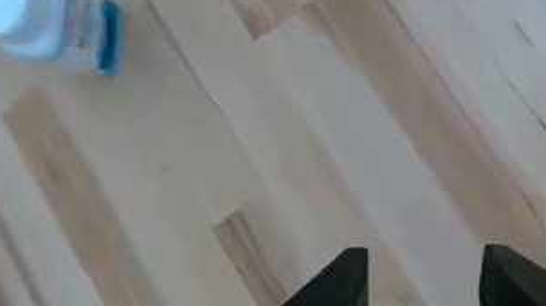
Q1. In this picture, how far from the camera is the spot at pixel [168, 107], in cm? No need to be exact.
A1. approximately 39 centimetres

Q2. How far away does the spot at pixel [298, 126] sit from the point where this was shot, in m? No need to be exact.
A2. approximately 0.36 metres

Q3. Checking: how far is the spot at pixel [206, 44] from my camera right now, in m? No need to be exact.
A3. approximately 0.38 metres

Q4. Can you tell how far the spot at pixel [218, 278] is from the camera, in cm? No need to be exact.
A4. approximately 37 centimetres

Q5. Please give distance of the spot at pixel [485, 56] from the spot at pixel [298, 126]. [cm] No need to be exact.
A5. approximately 12 centimetres

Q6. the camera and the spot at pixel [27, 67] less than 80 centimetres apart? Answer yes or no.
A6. yes

